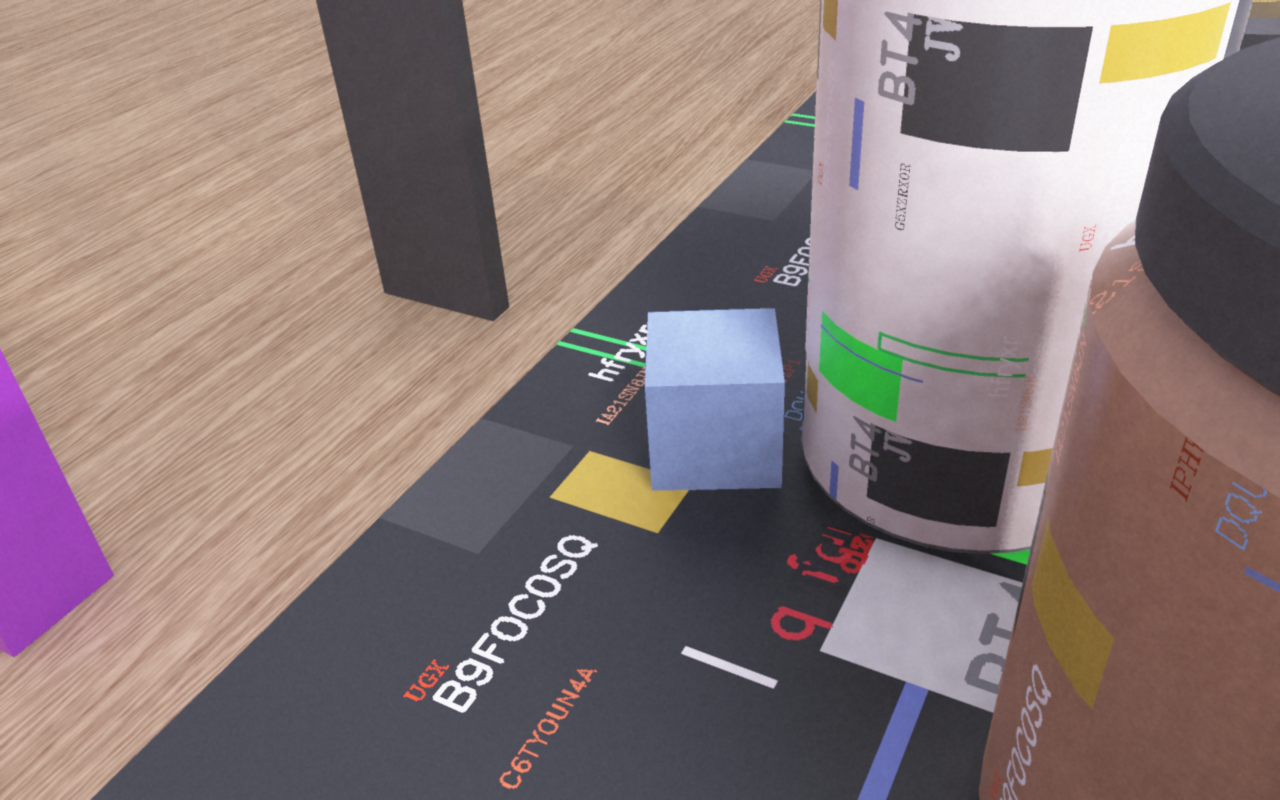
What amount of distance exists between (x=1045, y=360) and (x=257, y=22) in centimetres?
366.0

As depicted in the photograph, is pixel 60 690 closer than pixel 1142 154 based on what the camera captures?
No

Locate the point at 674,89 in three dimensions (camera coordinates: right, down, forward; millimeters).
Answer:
(88, -791, 2719)

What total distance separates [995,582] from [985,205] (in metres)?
0.079

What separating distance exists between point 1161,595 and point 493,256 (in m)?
1.767

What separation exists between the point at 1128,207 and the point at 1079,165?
0.50 inches

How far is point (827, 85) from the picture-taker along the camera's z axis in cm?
17.8

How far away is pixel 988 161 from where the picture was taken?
159mm

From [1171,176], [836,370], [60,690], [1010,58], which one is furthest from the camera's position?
[60,690]

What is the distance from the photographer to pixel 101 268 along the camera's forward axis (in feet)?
6.964

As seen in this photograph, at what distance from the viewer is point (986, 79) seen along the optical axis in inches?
6.00

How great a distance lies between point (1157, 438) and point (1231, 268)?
1.7cm

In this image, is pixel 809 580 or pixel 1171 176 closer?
pixel 1171 176

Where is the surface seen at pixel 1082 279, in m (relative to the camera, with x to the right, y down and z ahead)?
(0.070, -0.019, 0.169)

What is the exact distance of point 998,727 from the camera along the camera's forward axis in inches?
5.87

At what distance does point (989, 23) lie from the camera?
148mm

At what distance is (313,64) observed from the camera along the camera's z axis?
3035 mm

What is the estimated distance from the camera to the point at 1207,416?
9.2 centimetres

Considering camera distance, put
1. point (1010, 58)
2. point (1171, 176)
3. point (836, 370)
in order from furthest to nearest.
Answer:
1. point (836, 370)
2. point (1010, 58)
3. point (1171, 176)

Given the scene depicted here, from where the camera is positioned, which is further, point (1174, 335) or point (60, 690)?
point (60, 690)

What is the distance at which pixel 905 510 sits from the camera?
0.672 ft

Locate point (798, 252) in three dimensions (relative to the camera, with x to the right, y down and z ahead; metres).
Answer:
(0.046, -0.043, 0.312)

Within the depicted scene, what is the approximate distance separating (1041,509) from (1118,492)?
2.7 cm
